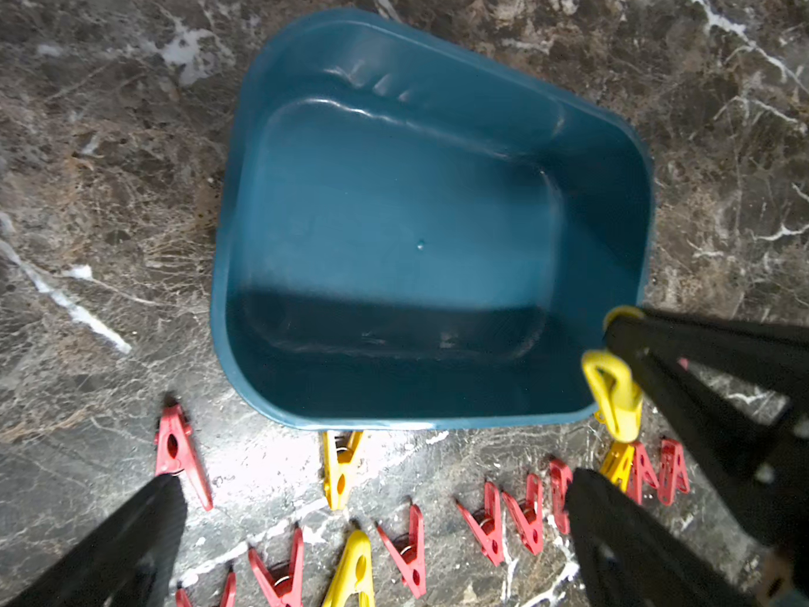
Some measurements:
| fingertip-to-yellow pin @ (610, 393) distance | 0.134 m |
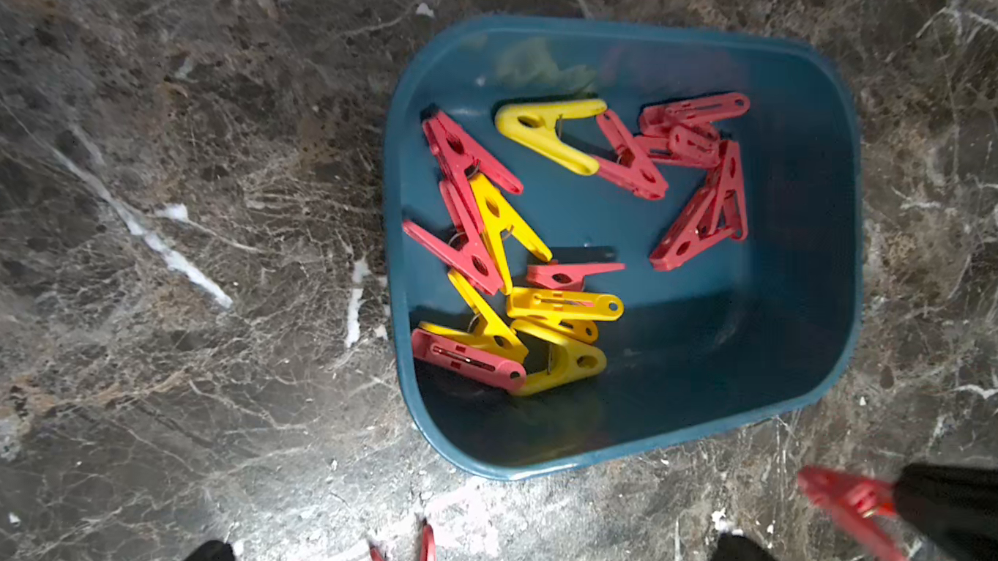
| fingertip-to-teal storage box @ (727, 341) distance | 0.259 m |
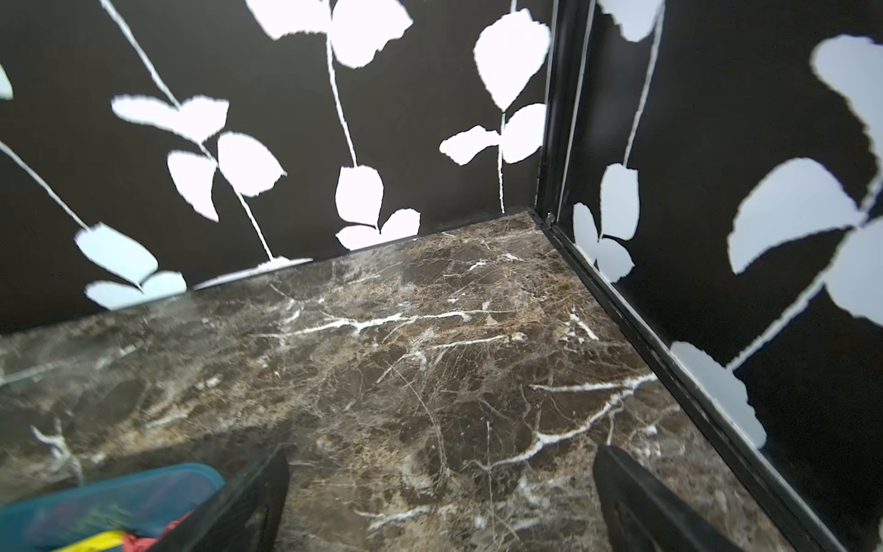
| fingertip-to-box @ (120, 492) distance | 0.306 m |
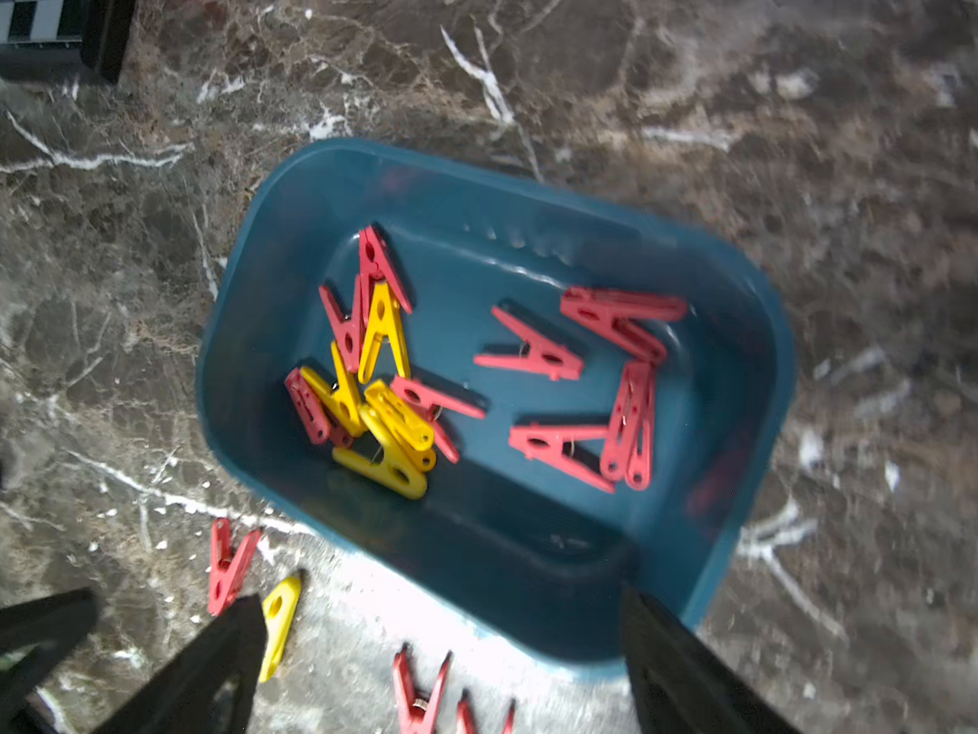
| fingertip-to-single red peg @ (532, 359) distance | 0.144 m |
